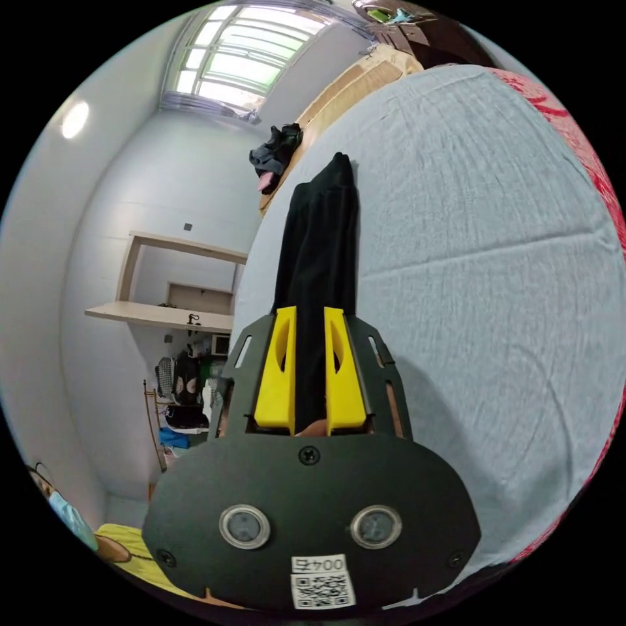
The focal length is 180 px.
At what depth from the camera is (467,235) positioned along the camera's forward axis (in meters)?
0.123

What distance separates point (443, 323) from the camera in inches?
5.60

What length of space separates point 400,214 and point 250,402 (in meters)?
0.240

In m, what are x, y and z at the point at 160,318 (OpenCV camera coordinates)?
(-1.547, 0.012, 1.464)

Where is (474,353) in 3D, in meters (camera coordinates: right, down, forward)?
(0.136, 0.030, 0.115)

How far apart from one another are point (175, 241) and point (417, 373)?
9.912 ft

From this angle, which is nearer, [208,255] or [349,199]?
[349,199]

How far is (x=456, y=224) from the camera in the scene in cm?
13.2

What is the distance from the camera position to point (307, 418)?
0.227 meters

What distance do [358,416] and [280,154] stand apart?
240.6 centimetres

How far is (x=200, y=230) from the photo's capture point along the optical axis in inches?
87.93

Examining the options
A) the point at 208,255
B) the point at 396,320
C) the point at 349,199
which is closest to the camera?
the point at 396,320

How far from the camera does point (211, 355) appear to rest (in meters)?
2.151

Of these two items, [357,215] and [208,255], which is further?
[208,255]

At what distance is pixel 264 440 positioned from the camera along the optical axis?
48 mm

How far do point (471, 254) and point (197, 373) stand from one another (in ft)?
8.227

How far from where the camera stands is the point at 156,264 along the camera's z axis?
2.275 m

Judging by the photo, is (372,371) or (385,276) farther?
(385,276)

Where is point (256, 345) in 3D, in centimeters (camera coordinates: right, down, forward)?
(-2.8, 1.4, 8.8)

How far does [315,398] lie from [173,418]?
2599 millimetres

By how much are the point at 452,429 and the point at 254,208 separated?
3272 mm

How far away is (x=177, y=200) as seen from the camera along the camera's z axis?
1.940 m

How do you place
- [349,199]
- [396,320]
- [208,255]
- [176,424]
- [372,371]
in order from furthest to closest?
[208,255] > [176,424] > [349,199] > [396,320] > [372,371]
